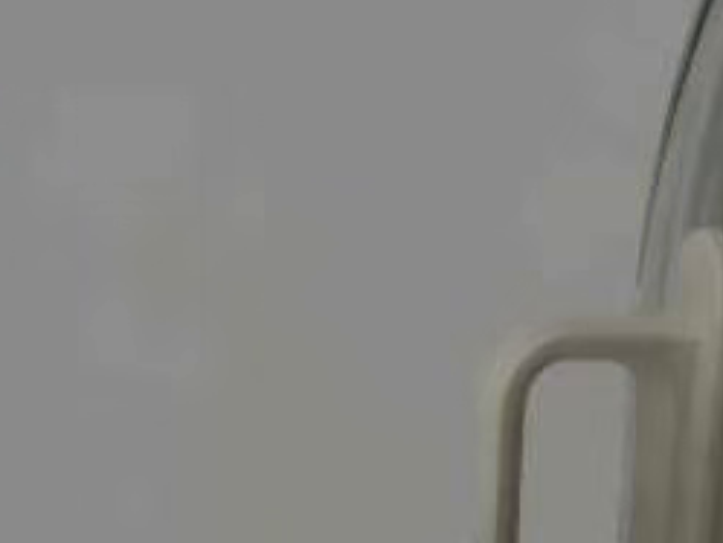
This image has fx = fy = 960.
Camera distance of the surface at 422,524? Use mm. 493 millimeters.
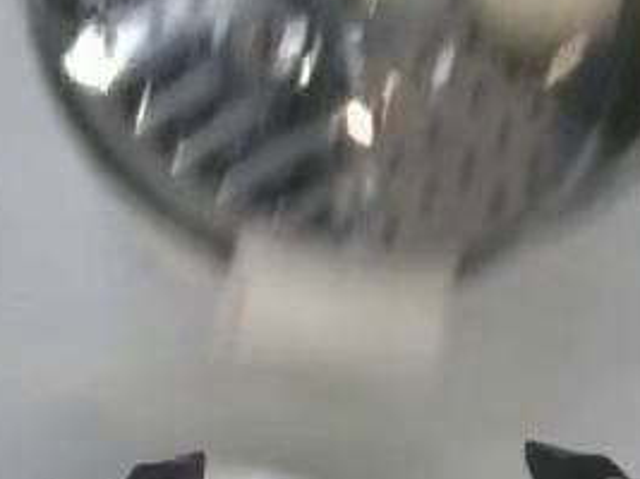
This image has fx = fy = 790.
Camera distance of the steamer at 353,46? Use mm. 382 millimeters.
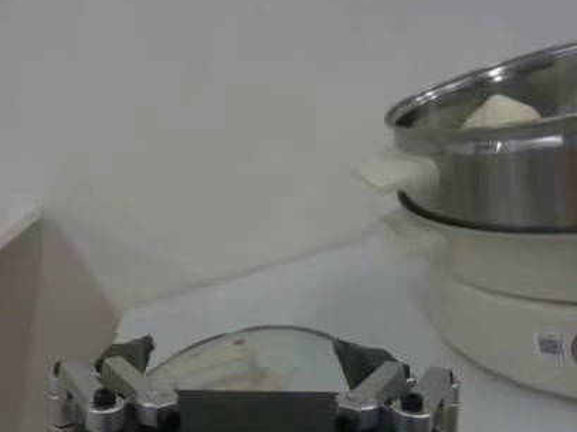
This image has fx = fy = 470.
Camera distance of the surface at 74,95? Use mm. 640 millimeters.
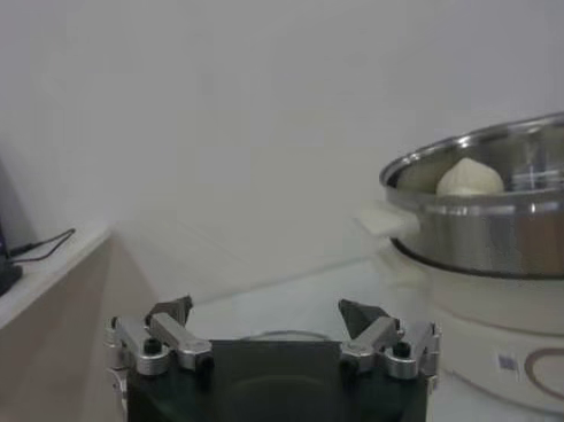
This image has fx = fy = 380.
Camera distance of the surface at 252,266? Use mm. 751 millimeters.
